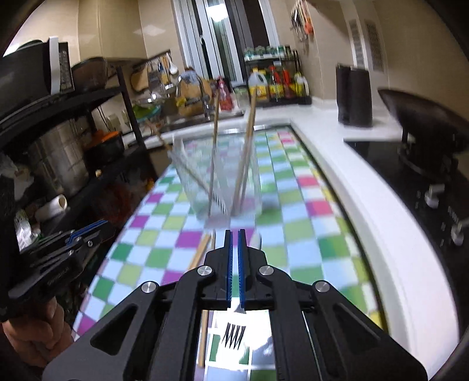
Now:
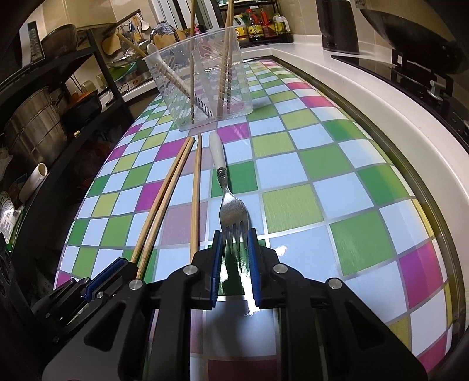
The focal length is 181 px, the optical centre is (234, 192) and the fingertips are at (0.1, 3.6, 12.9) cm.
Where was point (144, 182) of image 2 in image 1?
[165, 267]
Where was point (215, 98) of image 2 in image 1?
[229, 191]
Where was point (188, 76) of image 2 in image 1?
[208, 172]
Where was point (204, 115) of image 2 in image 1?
[219, 209]
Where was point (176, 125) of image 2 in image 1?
[194, 211]
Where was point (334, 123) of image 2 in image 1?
[327, 242]
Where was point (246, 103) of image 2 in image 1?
[257, 201]
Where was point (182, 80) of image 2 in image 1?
[203, 178]
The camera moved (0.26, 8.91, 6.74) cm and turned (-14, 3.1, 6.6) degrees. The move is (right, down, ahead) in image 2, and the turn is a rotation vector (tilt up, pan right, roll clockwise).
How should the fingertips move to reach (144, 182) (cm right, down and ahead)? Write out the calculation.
In image 1: (165, 267)
Lens distortion: too large to triangulate
Depth by eye ≈ 23.2 cm
Right of the camera ≈ -12.7 cm
Down from the camera ≈ -1.4 cm
Offset = (right, down, depth) − fingertips = (-12.7, -1.4, 23.2) − (0.1, 3.6, 12.9) = (-12.8, -5.0, 10.3) cm
Between the fingers? no
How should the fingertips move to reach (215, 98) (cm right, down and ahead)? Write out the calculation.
In image 1: (229, 191)
Lens distortion: too large to triangulate
Depth by eye ≈ 27.0 cm
Right of the camera ≈ -3.2 cm
Down from the camera ≈ -15.5 cm
Offset = (right, down, depth) − fingertips = (-3.2, -15.5, 27.0) − (0.1, 3.6, 12.9) = (-3.3, -19.1, 14.1) cm
Between the fingers? no
